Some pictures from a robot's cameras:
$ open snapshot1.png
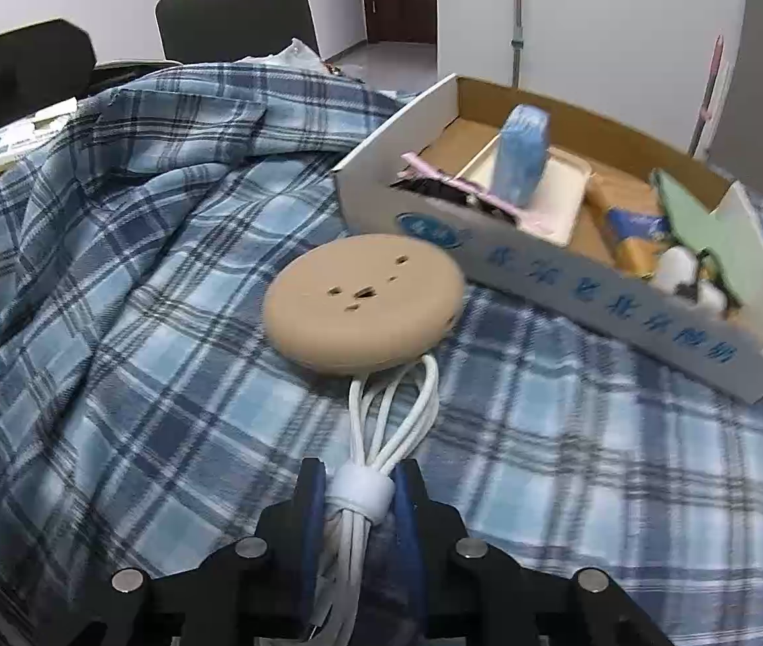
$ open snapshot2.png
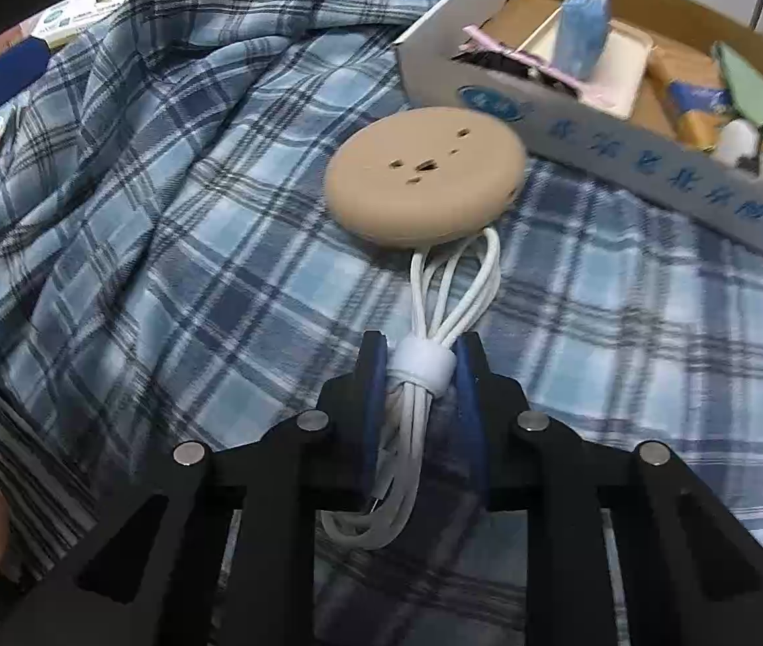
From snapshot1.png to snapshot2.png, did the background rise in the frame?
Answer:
yes
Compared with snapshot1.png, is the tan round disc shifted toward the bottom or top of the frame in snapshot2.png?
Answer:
top
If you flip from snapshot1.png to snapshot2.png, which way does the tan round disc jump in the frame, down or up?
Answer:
up
